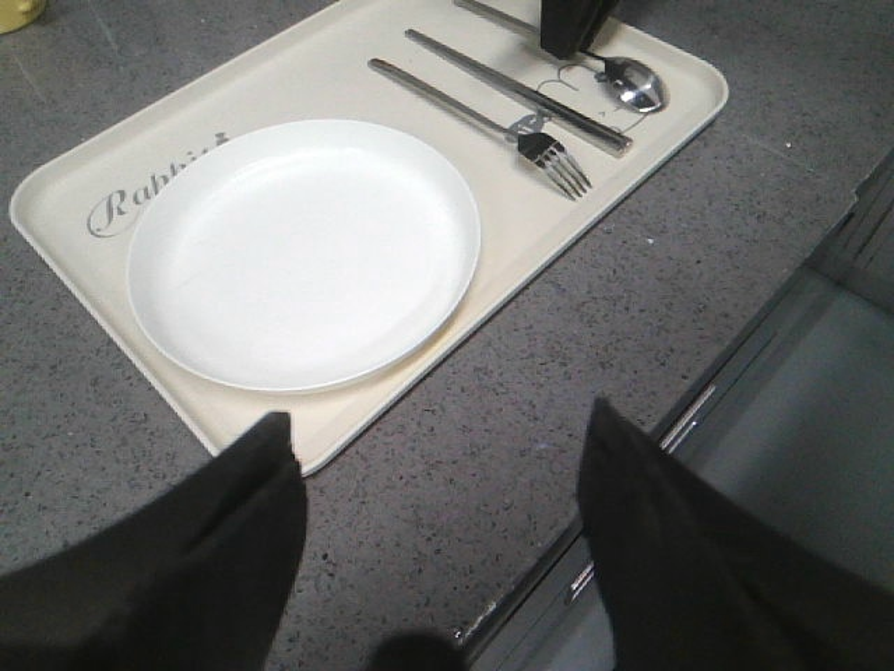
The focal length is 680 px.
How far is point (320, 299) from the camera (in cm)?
35.6
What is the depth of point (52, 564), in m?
0.069
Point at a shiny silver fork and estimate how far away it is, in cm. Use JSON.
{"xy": [538, 147], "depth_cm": 39.6}
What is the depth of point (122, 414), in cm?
32.9
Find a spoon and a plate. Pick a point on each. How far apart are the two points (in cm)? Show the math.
Spoon: at (634, 83), depth ≈ 43.6 cm
Plate: at (309, 252), depth ≈ 37.5 cm
Offset in the image plane ≈ 22.4 cm
Depth offset = 43.6 - 37.5 = 6.1 cm
Total distance = √(offset in the image plane² + depth offset²) = √(22.4² + 6.1²) = 23.2 cm
